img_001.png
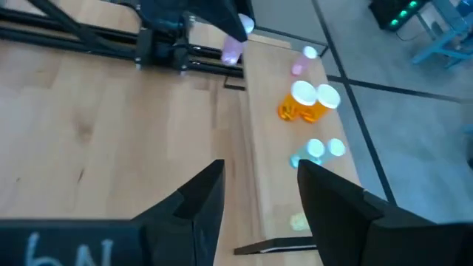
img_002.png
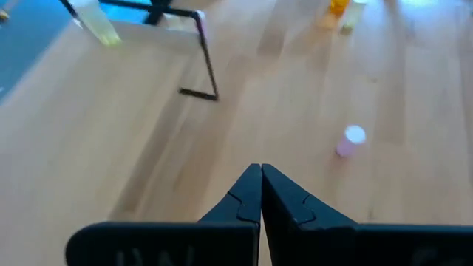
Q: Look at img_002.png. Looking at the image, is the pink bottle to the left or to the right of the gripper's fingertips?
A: right
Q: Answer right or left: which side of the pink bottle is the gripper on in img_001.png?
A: left
